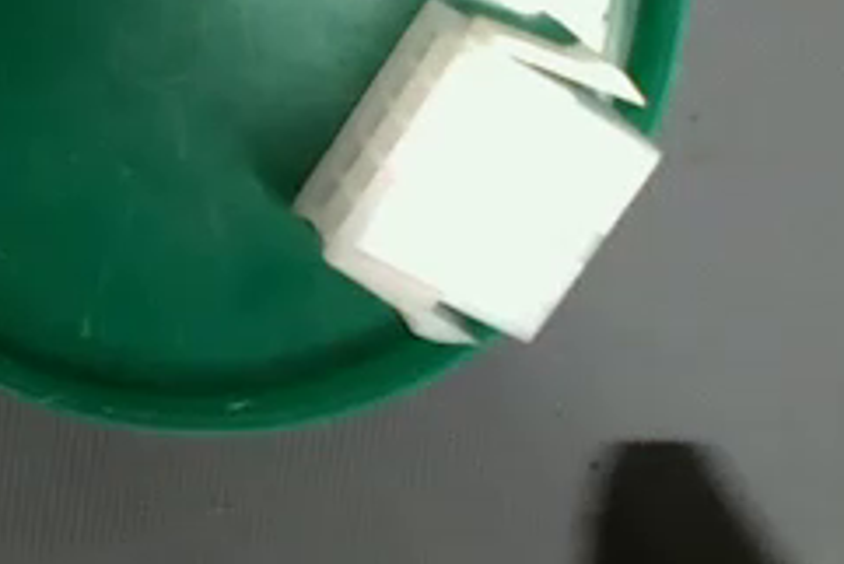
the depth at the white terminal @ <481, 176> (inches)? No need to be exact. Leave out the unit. 8
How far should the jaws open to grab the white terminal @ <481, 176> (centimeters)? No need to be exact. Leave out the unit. 3
